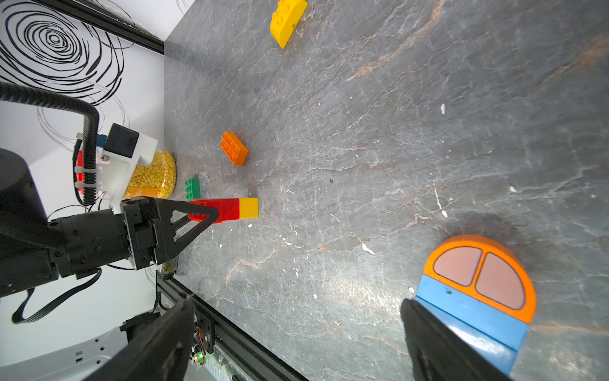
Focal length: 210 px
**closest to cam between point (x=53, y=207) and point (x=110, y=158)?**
Point (x=110, y=158)

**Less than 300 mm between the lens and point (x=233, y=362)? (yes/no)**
No

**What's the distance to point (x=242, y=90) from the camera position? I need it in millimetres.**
407 mm

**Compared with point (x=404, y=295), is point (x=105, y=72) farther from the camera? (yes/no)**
Yes

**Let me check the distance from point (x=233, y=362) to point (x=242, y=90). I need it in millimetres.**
492 mm

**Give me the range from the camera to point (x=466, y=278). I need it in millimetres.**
158 mm

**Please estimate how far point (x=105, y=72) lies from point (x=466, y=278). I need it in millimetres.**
944 mm

